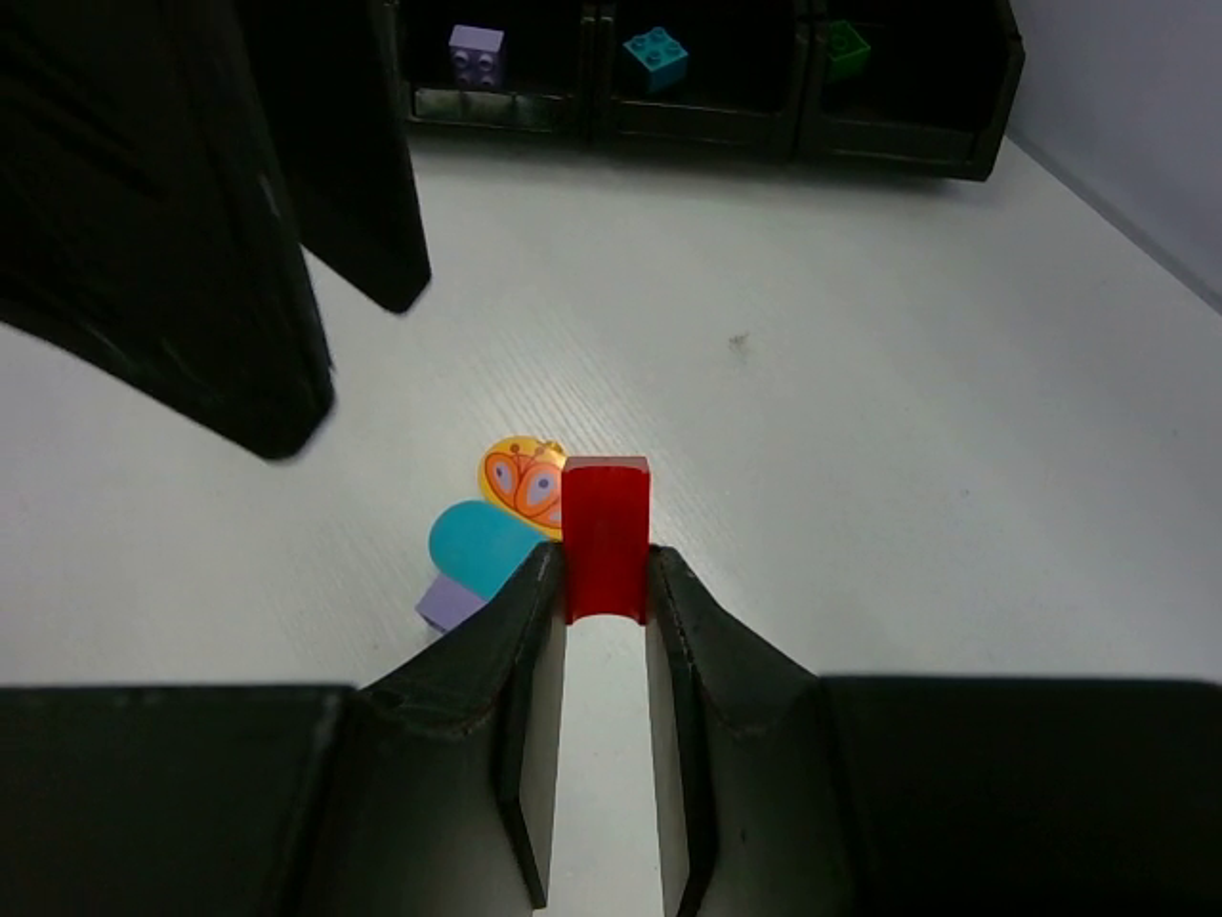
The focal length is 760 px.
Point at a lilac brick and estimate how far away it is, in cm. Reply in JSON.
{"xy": [478, 48], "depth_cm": 46.3}
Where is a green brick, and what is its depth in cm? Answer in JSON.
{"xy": [846, 46], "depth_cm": 48.9}
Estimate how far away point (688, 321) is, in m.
0.424
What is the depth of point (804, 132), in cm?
43.5
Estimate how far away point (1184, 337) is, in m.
0.434
